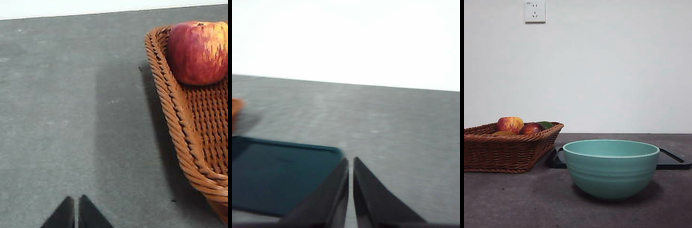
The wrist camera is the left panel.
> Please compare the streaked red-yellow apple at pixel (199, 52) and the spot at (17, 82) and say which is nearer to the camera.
the streaked red-yellow apple at pixel (199, 52)
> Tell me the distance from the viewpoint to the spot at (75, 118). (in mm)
approx. 379 millimeters
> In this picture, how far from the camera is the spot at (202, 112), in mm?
approx. 362 millimeters
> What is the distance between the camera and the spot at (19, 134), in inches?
approx. 13.9 inches
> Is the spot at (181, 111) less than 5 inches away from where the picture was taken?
no
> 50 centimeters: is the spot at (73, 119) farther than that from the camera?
no
